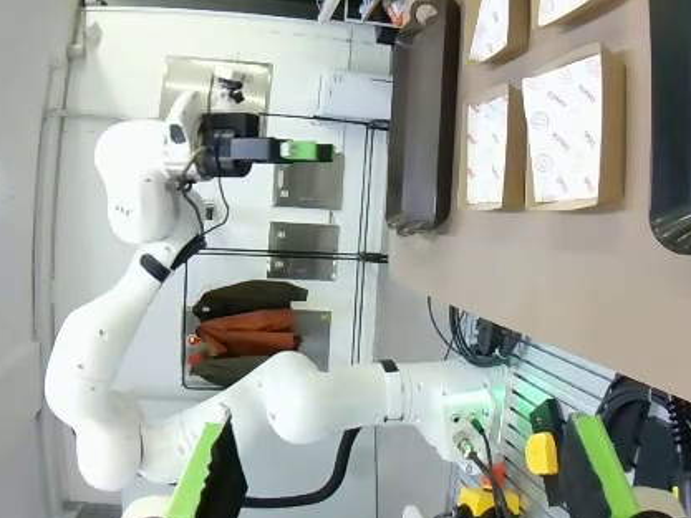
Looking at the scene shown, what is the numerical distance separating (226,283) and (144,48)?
6.034 feet

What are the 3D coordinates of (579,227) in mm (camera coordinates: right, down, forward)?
(223, -31, 547)

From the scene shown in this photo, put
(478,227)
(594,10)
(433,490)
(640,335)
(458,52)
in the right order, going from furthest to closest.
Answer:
(433,490)
(458,52)
(478,227)
(594,10)
(640,335)

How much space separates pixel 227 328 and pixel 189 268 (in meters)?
0.564

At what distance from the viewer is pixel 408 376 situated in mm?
1014

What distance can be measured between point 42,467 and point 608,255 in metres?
4.088

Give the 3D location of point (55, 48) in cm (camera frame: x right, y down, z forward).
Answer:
(-201.6, -143.9, 365.4)

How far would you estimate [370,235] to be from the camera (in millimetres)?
4453

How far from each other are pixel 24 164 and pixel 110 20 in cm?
140.2

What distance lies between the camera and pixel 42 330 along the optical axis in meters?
3.751

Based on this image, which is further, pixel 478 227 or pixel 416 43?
pixel 416 43

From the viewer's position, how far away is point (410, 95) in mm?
1087

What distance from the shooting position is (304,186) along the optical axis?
4351 millimetres

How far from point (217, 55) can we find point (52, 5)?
1.287 m

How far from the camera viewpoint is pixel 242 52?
423.7cm

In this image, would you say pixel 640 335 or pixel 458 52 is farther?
pixel 458 52

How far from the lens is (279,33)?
4283 mm

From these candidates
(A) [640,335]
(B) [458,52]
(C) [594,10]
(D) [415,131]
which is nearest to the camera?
(A) [640,335]

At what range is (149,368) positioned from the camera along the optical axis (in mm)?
4145

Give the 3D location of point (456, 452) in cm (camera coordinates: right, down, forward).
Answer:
(19.0, 33.8, 99.8)

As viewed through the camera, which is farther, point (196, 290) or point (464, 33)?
point (196, 290)

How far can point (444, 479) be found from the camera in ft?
10.036

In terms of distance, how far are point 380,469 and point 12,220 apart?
3.106 metres
